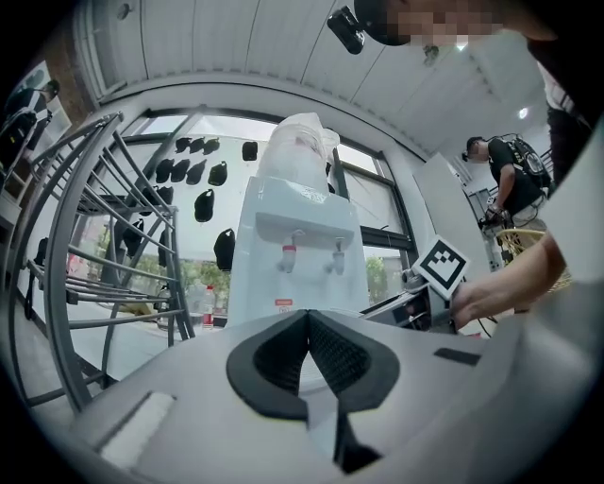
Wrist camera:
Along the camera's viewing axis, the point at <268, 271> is 26.5 cm out.
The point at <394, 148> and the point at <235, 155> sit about 202.5 cm from each other.
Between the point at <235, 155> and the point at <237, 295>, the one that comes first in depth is the point at <237, 295>.
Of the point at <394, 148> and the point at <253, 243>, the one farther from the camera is the point at <394, 148>.
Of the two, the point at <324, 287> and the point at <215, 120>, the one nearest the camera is the point at <324, 287>.
